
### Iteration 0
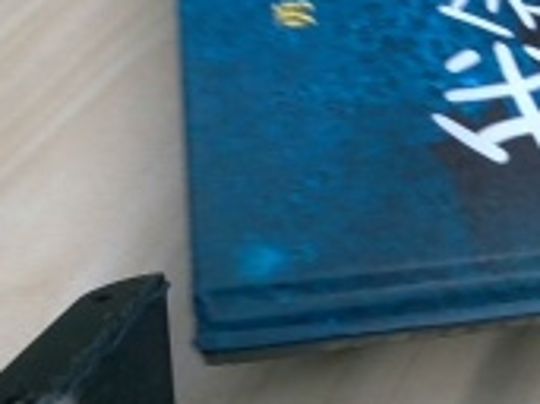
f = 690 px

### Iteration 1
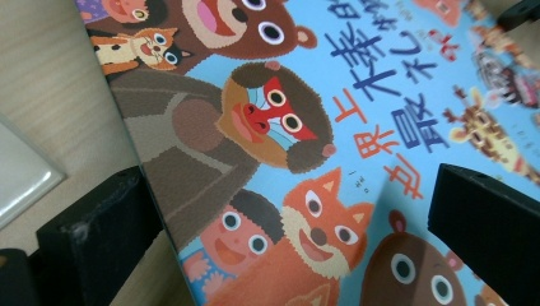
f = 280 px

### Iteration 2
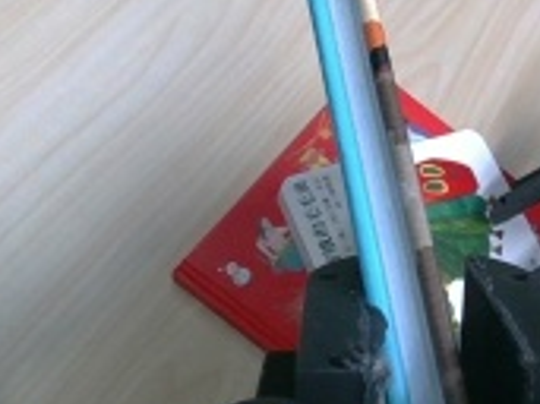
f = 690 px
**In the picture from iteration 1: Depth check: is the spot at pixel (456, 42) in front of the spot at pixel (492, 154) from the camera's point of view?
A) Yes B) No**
B) No


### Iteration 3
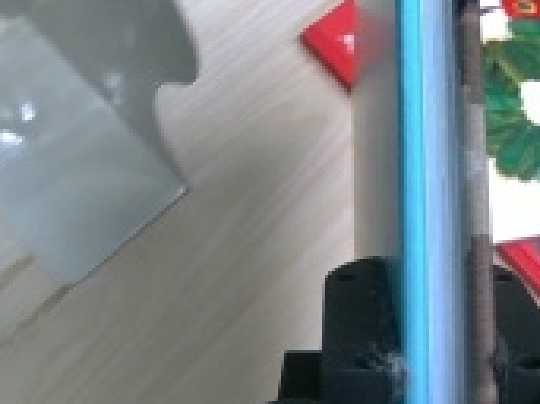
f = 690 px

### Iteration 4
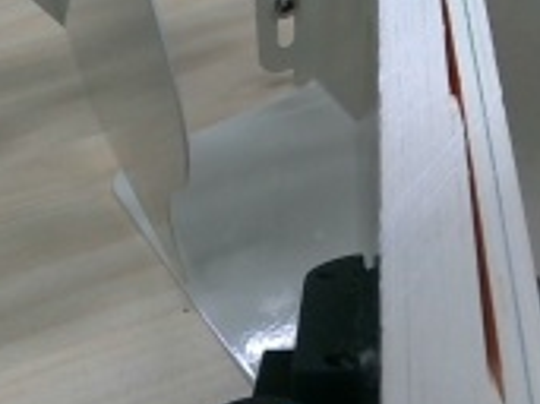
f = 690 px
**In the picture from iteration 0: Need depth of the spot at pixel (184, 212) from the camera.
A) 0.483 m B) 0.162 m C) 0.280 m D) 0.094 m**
B) 0.162 m

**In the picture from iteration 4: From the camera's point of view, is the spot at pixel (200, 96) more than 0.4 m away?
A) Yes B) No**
B) No


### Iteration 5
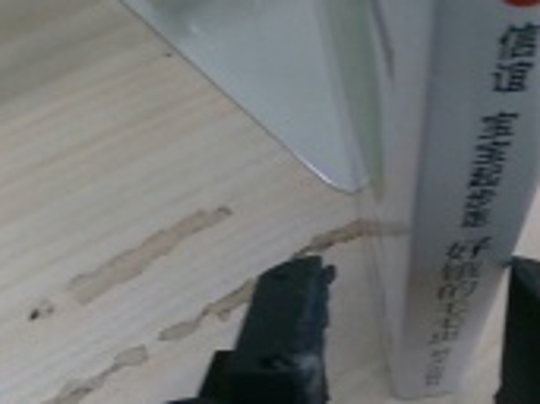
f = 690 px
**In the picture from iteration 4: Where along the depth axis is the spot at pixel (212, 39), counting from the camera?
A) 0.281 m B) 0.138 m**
A) 0.281 m

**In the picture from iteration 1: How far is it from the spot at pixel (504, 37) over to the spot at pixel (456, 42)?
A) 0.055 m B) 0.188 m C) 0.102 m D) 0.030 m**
A) 0.055 m

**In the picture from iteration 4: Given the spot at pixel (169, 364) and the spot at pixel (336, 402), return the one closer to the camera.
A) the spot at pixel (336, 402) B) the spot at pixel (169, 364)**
A) the spot at pixel (336, 402)

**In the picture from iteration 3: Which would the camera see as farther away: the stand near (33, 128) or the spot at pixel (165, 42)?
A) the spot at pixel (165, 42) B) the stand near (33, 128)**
B) the stand near (33, 128)

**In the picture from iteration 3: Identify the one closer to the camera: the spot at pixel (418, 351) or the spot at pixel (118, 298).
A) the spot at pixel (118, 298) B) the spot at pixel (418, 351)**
B) the spot at pixel (418, 351)

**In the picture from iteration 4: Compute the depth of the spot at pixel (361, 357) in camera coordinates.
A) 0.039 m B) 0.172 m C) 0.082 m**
C) 0.082 m

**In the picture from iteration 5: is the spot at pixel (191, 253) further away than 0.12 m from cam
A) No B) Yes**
B) Yes

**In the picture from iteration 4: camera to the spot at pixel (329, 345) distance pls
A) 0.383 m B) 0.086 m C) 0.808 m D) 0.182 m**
B) 0.086 m

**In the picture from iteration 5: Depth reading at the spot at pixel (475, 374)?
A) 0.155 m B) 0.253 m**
A) 0.155 m

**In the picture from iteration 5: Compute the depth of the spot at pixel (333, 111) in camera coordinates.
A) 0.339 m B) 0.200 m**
B) 0.200 m

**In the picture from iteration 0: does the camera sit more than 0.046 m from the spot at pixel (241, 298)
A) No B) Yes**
B) Yes

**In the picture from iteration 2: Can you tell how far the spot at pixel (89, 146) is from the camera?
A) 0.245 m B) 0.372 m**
B) 0.372 m

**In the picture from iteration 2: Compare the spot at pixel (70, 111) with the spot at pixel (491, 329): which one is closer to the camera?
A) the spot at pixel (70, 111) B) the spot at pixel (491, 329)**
B) the spot at pixel (491, 329)

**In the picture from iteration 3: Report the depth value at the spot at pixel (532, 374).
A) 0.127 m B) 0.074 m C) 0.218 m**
B) 0.074 m

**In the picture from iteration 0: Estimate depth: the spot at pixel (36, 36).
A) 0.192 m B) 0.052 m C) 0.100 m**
A) 0.192 m

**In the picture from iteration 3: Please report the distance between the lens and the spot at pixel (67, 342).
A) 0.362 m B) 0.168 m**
A) 0.362 m

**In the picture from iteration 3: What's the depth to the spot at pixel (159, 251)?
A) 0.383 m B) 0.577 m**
A) 0.383 m

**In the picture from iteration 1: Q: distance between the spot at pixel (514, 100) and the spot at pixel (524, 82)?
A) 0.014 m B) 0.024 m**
B) 0.024 m

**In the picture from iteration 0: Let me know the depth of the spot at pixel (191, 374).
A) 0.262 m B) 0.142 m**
B) 0.142 m

